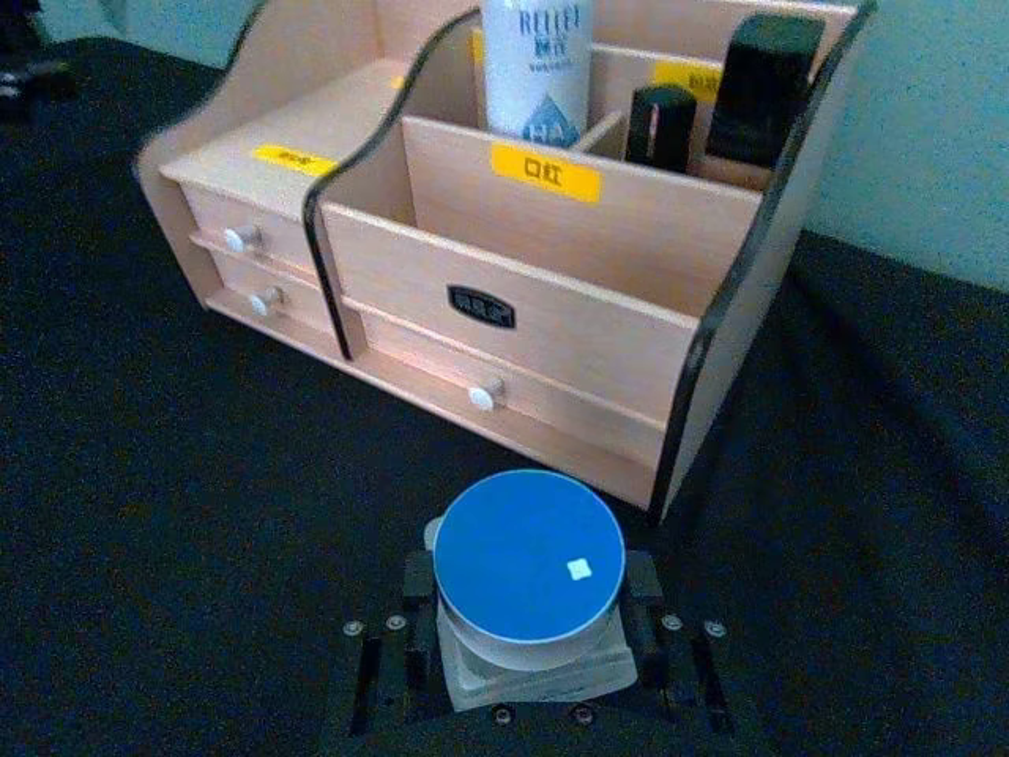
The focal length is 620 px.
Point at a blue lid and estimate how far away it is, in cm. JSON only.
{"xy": [527, 544], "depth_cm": 14.7}
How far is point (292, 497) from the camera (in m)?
0.261
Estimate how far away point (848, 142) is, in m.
0.349
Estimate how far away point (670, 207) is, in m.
0.230
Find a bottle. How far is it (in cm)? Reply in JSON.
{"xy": [538, 40], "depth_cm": 23.3}
